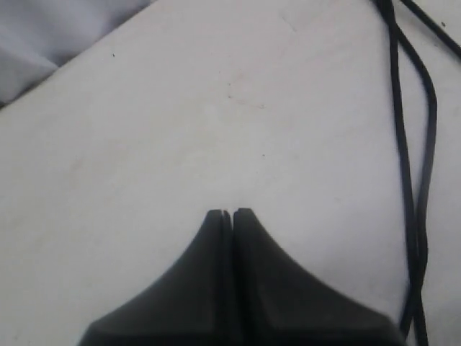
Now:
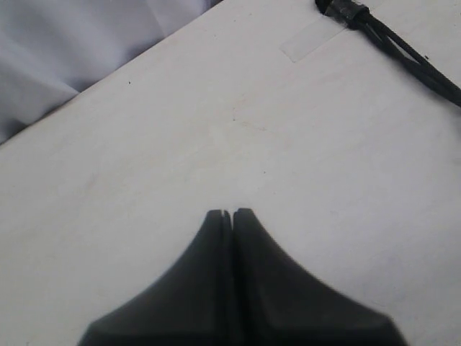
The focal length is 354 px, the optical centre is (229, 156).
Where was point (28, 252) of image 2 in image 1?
[12, 241]
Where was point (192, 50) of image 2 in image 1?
[182, 17]
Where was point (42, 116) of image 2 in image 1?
[20, 93]
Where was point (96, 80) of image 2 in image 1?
[76, 52]
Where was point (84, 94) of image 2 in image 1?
[64, 69]
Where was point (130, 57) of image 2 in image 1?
[113, 25]
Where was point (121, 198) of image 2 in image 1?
[108, 183]
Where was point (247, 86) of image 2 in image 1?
[243, 59]
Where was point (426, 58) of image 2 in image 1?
[442, 24]
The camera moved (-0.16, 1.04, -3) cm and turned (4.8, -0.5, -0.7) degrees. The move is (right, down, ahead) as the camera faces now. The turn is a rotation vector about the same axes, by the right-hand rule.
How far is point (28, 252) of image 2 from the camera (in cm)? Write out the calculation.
In image 1: (12, 241)
Lens distortion: small
With the camera's turn undone = (12, 241) rotated by (-4.8, 0.5, 0.7) degrees = (10, 270)
Parallax in x = 10 - 28 = -18 px
Pixels from centre = 10 - 229 = -219 px
Depth = (focal length * move right - pixels from centre * move ahead) / parallax = (354 * (-0.16) - (-219) * (-3)) / (-18) = (-56.64 - 657) / (-18) = -713.64 / (-18) = 39.6 cm
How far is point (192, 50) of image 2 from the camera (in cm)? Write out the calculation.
In image 1: (182, 17)
Lens distortion: small
With the camera's turn undone = (182, 17) rotated by (-4.8, 0.5, 0.7) degrees = (188, 50)
Parallax in x = 188 - 192 = -4 px, too small to triangulate
Estimated depth: about 43.4 cm
